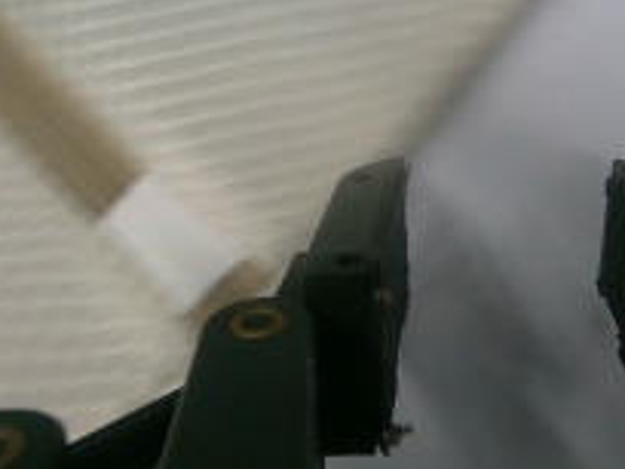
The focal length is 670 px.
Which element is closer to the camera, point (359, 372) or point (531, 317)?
point (359, 372)

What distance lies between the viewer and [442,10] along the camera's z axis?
133 mm

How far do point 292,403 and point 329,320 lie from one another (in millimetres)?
16

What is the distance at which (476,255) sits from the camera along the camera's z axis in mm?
119

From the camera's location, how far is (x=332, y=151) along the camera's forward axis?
0.128 meters

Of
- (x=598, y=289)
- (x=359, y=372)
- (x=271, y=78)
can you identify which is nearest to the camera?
(x=359, y=372)

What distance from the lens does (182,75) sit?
0.137 m

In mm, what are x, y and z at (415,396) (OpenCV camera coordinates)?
(18, 27, 113)

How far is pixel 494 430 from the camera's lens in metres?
0.110

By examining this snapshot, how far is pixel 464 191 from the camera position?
0.402ft

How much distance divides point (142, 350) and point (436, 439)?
52mm

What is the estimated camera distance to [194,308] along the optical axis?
0.405 feet

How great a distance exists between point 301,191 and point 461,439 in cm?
5.2

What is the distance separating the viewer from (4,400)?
125mm

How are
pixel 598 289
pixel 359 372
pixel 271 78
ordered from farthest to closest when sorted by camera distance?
pixel 271 78 → pixel 598 289 → pixel 359 372

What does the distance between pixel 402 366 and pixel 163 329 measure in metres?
0.042

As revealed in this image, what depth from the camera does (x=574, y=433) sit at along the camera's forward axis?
108 millimetres

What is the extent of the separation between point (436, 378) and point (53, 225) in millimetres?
75

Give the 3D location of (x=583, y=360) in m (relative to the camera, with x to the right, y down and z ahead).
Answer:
(0.047, 0.022, 0.111)

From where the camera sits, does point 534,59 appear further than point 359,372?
Yes

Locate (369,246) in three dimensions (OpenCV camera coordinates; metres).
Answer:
(0.007, 0.001, 0.077)
